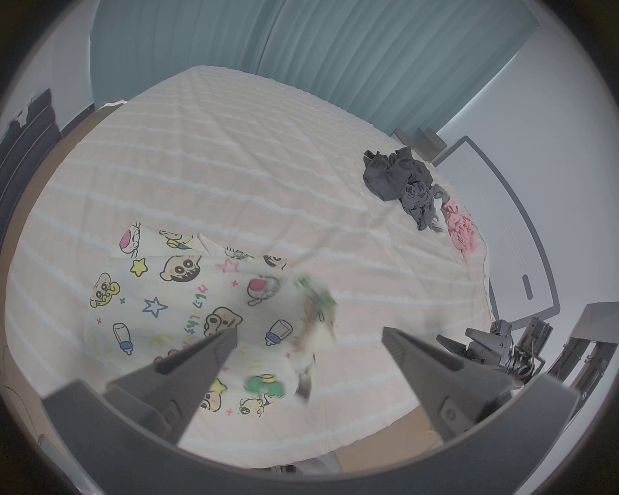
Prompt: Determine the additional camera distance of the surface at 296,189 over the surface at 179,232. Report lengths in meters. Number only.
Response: 0.139

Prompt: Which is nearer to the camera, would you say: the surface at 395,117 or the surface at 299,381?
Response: surface at 299,381

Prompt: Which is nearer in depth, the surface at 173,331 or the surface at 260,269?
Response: surface at 173,331

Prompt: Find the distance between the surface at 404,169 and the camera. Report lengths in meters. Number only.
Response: 0.535

